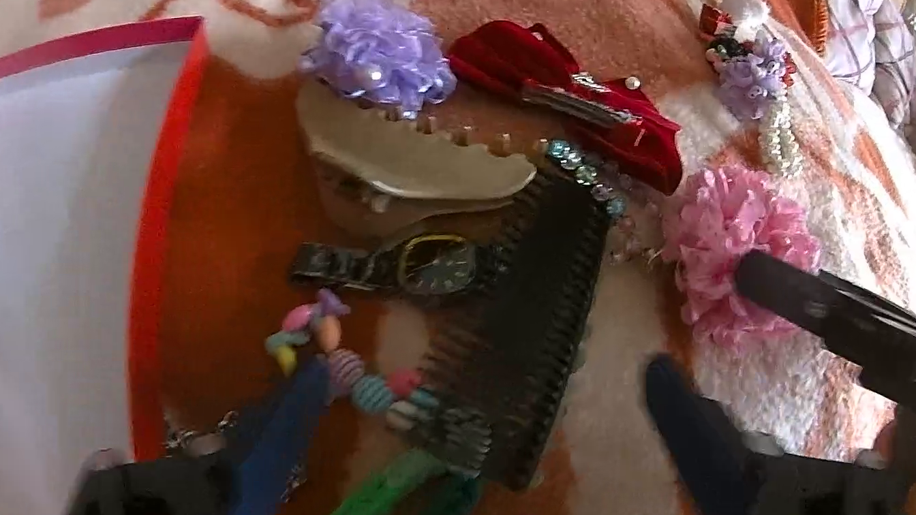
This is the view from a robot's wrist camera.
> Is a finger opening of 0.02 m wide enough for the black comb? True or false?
False
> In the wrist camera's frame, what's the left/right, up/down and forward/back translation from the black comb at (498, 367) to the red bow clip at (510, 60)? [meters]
right: 0.008, then up: 0.129, then forward: 0.061
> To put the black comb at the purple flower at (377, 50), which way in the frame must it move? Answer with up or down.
up
